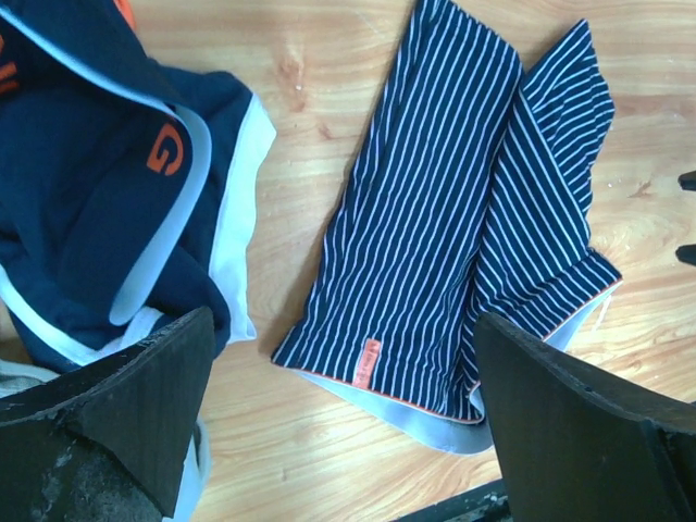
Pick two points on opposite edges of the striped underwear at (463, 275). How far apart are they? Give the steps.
True size ≈ 26.1 cm
Edges: (400, 429), (560, 41)
Size in pixels = √((560 - 400)² + (429 - 41)²) = 420 px
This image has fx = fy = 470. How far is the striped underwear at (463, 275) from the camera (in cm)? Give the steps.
Depth = focal length · true size / size in pixels = 470 · 26.1 / 420 = 29.2 cm
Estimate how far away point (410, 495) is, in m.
0.323
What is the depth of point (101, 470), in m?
0.079
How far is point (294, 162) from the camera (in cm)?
25.1
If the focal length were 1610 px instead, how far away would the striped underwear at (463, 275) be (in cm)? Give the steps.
Depth = focal length · true size / size in pixels = 1610 · 26.1 / 420 = 100.0 cm
